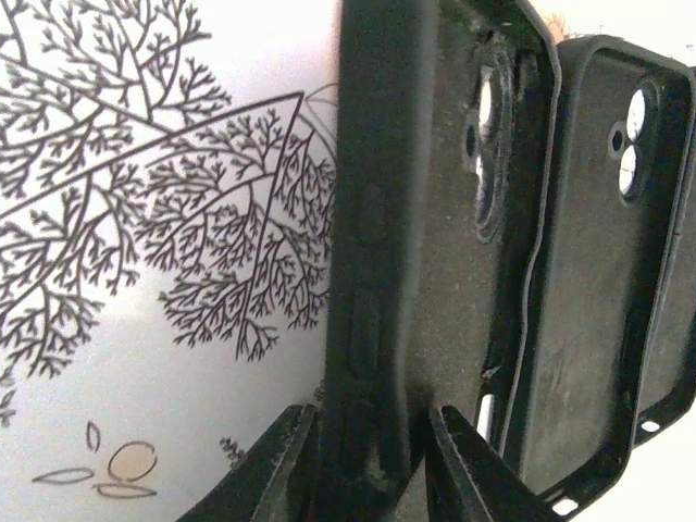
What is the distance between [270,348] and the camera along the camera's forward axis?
89mm

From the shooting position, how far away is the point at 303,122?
0.083m

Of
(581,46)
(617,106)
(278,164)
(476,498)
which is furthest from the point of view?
(617,106)

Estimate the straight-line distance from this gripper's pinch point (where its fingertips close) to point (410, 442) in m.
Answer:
0.008

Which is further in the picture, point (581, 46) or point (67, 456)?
point (581, 46)

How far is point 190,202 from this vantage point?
7.5 centimetres

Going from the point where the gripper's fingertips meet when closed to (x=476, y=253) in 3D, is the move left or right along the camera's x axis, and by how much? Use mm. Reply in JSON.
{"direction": "right", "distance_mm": 24}

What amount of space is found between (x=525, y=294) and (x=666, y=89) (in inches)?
3.71

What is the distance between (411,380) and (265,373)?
28mm

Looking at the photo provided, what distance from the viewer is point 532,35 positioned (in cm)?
9.6

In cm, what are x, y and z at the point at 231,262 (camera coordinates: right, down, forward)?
(-2.0, 0.0, 8.1)

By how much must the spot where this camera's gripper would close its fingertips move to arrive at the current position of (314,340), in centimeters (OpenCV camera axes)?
(-1.2, -1.8, 0.0)

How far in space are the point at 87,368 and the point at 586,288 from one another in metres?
0.139

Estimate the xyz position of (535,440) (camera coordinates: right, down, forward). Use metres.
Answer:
(0.061, 0.058, 0.150)

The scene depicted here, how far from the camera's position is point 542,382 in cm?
14.5

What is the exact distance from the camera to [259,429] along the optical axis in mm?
92

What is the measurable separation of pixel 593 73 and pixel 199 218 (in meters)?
0.109

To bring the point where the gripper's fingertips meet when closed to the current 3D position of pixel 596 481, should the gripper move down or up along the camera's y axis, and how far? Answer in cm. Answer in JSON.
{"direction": "down", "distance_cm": 4.9}

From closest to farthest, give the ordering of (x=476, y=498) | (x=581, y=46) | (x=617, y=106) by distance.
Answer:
(x=476, y=498), (x=581, y=46), (x=617, y=106)

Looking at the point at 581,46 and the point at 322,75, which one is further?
the point at 581,46

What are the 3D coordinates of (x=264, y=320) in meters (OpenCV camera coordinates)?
(-0.015, 0.011, 0.087)

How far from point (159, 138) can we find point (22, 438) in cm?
4.7

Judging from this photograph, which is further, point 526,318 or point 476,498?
point 526,318

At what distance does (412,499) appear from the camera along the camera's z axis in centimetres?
9.7

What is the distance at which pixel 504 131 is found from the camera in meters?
0.108

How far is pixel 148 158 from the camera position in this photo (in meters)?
0.070

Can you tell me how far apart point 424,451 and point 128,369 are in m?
0.055
